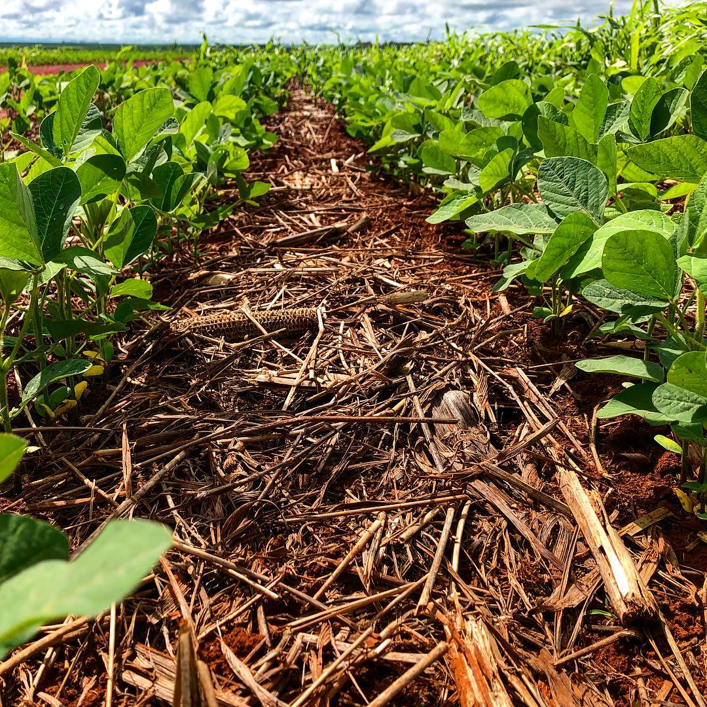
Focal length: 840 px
How far does the green stem at pixel (684, 461) lie from the point of view of this shot, in cm? Just the number.
65.4

Out of the split wooden stick at pixel (609, 554) and the corn cob remnant, which is closer in?
split wooden stick

Depth of the green soybean leaf at pixel (612, 227) from the viewer, in cm? Just the number.
63.6

Is the gap between the camera and the surface at (14, 488) smaller than 200cm? (yes/no)
Yes.

the camera and the surface at (693, 158) less than 100cm apart? (yes/no)
Yes.

What distance is the surface at (0, 281) from the camera at, in cm? Just the number.
64.3

What depth does the camera see the surface at (465, 592) at, in cm? Just the number.
60.5

